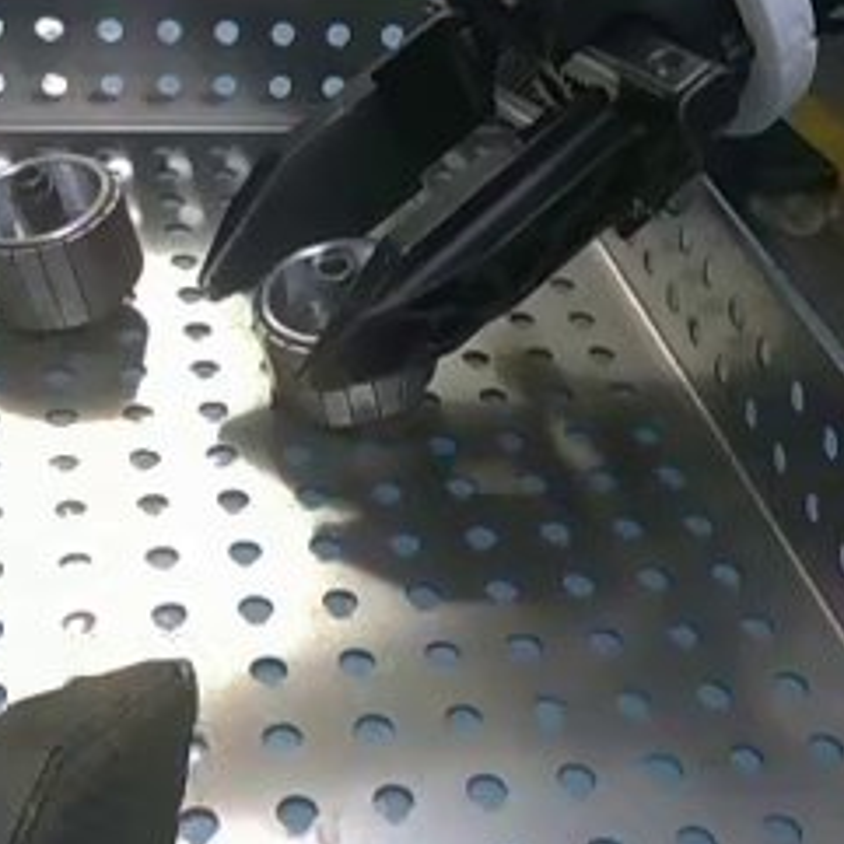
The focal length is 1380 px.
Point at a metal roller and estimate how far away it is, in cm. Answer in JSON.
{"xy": [47, 229], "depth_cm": 29.0}
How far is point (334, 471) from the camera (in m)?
0.270
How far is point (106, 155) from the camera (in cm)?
34.9
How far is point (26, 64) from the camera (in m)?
0.356
